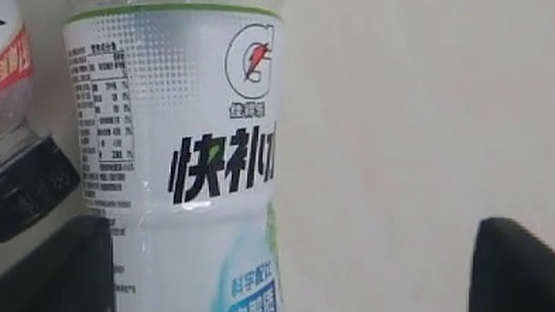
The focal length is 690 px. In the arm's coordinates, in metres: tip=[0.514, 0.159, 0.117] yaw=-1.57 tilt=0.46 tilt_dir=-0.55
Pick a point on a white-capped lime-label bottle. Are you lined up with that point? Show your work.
White-capped lime-label bottle: at (188, 172)
Going straight down, the gripper lands at: (221, 200)
Error right in the picture ≈ -0.009 m
Error up in the picture ≈ 0.008 m
Picture right, in the arm's axes = (cos(yaw), sin(yaw)) = (cos(-1.57), sin(-1.57)) = (0.001, -1.000)
Picture up, in the arm's axes = (-sin(yaw), cos(yaw)) = (1.000, 0.001)
Move = error right · picture right + error up · picture up = -0.009 · (0.001, -1.000) + 0.008 · (1.000, 0.001) = (0.008, 0.009) m
Target = tip + move = (0.514, 0.159) + (0.008, 0.009) = (0.522, 0.168) m
Distance to move = √(0.008² + 0.009²) = 0.012 m
Lined up (within 0.02 m)? 0.012 < 0.02, so yes
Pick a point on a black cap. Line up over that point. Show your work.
Black cap: at (21, 188)
Going straight down, the gripper lands at: (221, 200)
Error right in the picture ≈ -0.054 m
Error up in the picture ≈ 0.002 m
Picture right, in the arm's axes = (cos(yaw), sin(yaw)) = (cos(-1.57), sin(-1.57)) = (0.001, -1.000)
Picture up, in the arm's axes = (-sin(yaw), cos(yaw)) = (1.000, 0.001)
Move = error right · picture right + error up · picture up = -0.054 · (0.001, -1.000) + 0.002 · (1.000, 0.001) = (0.002, 0.054) m
Target = tip + move = (0.514, 0.159) + (0.002, 0.054) = (0.516, 0.213) m
Distance to move = √(0.002² + 0.054²) = 0.054 m
Lined up before the move (within 0.02 m)? 0.054 ≥ 0.02, so no
